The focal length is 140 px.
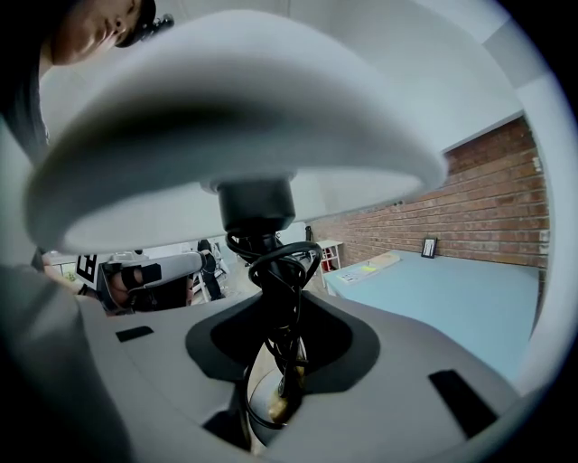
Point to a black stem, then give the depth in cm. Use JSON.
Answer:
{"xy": [256, 212], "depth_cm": 8.3}

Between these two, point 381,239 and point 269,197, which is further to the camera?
point 381,239

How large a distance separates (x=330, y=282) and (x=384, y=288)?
0.36 m

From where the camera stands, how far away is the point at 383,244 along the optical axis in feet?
4.41

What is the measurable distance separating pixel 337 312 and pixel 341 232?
97.94 inches

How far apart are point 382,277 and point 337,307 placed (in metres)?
0.95

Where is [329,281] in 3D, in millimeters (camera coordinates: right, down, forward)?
(300, 399, 946)

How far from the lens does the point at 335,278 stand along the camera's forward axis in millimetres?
951

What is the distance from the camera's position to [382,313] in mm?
62

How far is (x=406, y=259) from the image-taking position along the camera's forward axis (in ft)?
2.87

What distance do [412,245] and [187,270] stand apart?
4.778ft

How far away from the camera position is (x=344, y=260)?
2.45m

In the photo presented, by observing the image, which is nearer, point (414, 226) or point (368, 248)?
point (414, 226)

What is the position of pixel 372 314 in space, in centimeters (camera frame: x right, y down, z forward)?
(4.8, 4.9, 6.3)

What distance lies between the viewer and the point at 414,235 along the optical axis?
0.92 m

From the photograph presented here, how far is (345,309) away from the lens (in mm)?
72

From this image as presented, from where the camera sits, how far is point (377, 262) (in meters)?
0.94

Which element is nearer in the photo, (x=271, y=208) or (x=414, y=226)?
(x=271, y=208)
